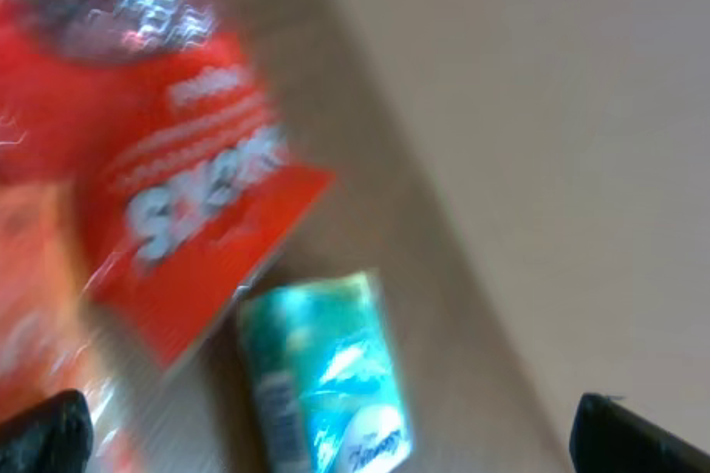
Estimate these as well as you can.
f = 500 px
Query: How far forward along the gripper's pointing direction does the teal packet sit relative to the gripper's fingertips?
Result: 5.7 cm
